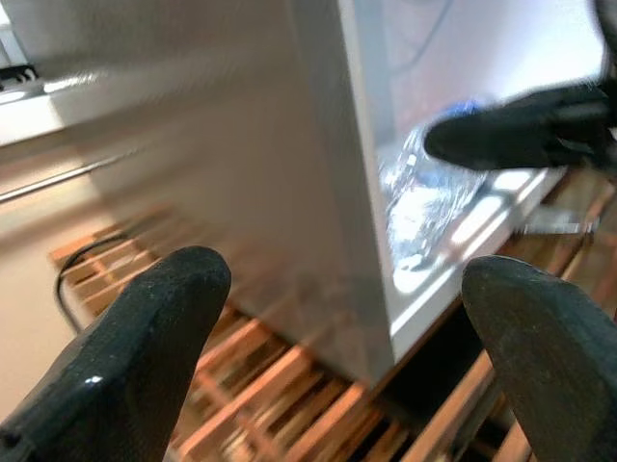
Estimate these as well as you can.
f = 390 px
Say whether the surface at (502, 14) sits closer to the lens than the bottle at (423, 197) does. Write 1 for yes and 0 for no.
0
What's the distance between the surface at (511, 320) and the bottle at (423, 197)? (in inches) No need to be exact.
approximately 7 inches
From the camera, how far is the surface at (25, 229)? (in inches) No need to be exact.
approximately 17 inches
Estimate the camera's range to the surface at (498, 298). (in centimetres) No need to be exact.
approximately 9 centimetres
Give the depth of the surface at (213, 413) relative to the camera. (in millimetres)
approximately 239 millimetres
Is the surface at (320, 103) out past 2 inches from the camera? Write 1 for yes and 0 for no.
1
